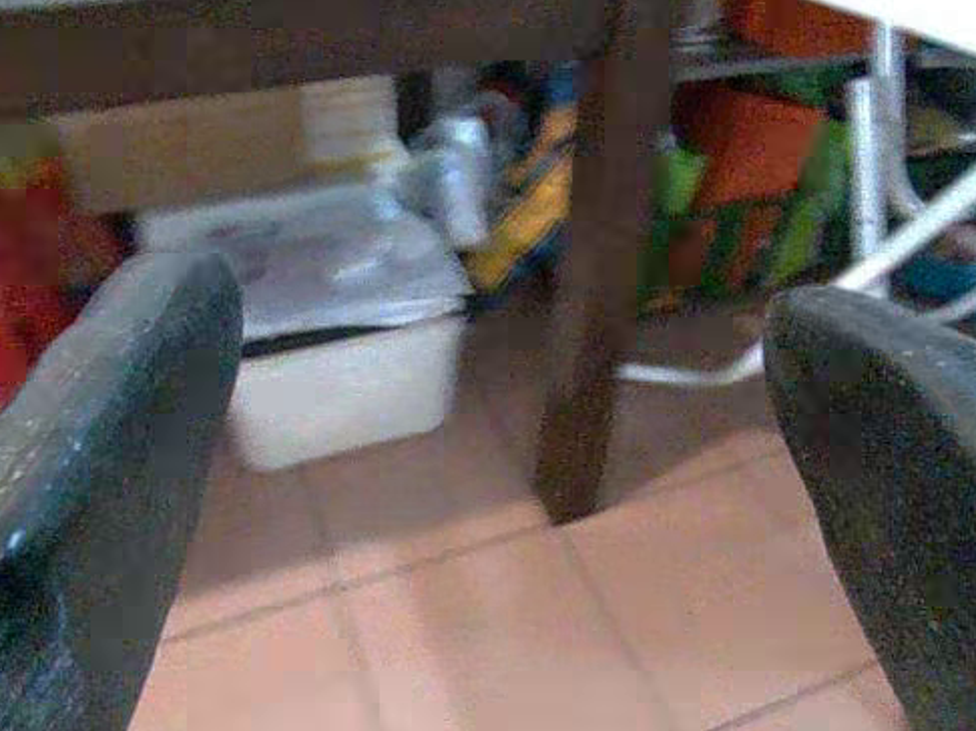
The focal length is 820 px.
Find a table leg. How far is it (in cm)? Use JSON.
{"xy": [625, 107], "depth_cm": 71.1}
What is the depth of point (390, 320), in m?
1.011
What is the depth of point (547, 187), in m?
1.050
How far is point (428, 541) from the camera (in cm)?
101.1
